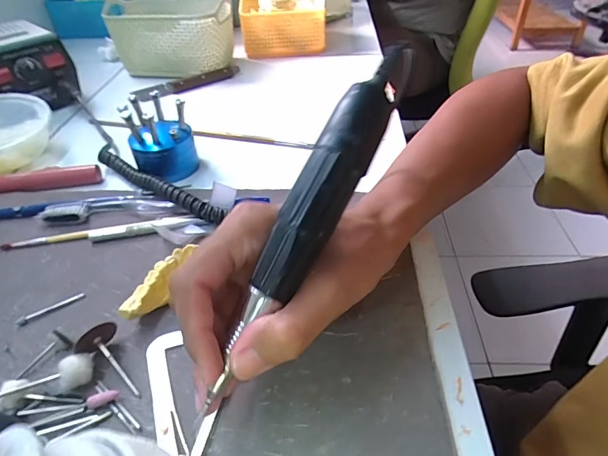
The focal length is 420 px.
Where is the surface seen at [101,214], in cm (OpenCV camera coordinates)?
(-17.4, -1.2, 36.0)

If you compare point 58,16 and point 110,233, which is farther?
point 58,16

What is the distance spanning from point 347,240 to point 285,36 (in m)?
0.512

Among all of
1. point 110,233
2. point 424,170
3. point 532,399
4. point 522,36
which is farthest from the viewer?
point 522,36

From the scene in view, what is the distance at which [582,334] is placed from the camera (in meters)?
0.602

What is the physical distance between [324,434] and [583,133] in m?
0.258

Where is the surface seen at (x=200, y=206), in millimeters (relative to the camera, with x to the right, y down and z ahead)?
(-82, -17, 331)

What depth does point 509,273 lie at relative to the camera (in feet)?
1.762

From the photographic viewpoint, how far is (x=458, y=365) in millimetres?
240

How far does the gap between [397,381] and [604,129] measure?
8.47 inches

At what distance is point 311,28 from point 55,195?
1.414 feet

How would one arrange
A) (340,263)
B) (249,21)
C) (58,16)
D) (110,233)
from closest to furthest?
(340,263), (110,233), (249,21), (58,16)

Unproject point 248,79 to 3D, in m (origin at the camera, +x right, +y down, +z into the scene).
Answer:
(-0.080, -0.213, 0.601)

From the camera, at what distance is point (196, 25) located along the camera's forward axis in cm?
53.4

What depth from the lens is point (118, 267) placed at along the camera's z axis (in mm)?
309

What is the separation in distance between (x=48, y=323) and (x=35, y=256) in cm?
7.6

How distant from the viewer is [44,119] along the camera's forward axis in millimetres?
429

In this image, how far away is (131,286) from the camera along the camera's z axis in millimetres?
295

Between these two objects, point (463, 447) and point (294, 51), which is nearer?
point (463, 447)

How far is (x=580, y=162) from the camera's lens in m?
0.296

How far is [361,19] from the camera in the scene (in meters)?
0.806

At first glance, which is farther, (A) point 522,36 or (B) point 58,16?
(A) point 522,36

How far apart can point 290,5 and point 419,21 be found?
2.284 ft
